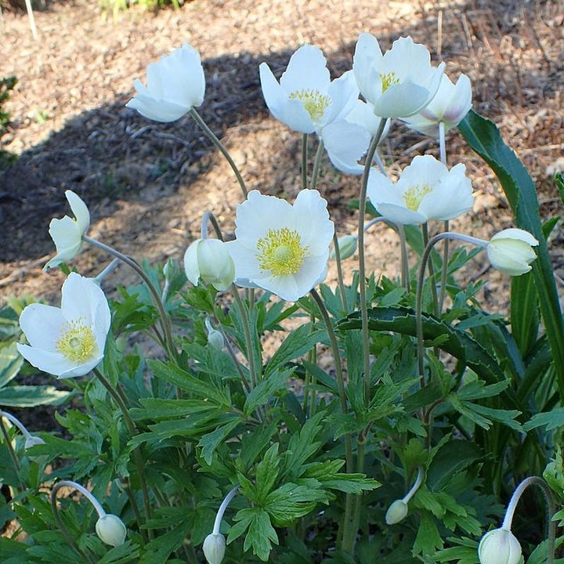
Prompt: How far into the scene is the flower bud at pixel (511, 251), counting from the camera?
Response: Its depth is about 20.8 in.

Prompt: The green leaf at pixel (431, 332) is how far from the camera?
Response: Roughly 23.2 in.

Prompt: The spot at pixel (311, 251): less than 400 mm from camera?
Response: No

